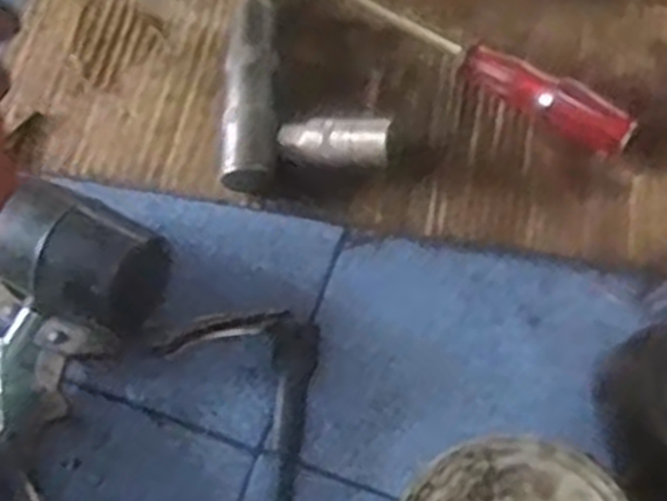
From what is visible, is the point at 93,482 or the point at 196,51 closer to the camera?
the point at 93,482

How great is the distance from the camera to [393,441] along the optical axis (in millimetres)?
540

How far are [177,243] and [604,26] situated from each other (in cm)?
28.6

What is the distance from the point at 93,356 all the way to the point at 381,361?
15.3 cm

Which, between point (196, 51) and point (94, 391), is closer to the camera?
point (94, 391)

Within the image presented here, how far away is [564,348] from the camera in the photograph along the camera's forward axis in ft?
1.807

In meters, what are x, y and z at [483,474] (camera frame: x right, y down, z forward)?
(0.062, 0.092, 0.434)

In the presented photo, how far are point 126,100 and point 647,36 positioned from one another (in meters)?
0.315

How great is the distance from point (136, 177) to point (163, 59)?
0.081 m

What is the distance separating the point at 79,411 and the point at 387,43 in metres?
0.274

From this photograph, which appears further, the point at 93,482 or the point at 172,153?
the point at 172,153

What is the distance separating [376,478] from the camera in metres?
0.532

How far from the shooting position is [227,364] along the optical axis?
557 millimetres

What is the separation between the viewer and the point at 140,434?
21.54 inches

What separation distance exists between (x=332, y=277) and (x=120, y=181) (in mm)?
138

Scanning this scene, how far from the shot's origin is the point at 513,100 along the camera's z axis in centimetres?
58.3

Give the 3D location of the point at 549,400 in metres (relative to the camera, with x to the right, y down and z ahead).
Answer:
(0.112, 0.078, 0.541)

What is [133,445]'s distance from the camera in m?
0.545

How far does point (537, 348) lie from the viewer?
552 millimetres

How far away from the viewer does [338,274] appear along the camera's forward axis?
57.2 cm

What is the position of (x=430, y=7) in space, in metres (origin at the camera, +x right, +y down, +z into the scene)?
(0.059, -0.149, 0.627)
